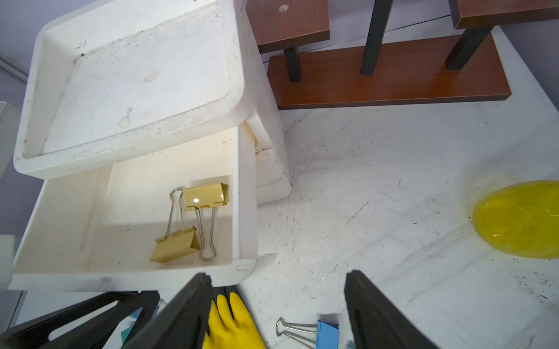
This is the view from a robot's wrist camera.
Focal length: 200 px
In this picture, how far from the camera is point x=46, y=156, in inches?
8.1 in
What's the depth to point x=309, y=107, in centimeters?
44.8 cm
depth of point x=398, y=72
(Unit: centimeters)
41.5 cm
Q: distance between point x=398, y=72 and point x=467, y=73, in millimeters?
118 mm
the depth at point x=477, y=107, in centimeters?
36.7 cm
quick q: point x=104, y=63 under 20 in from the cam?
yes
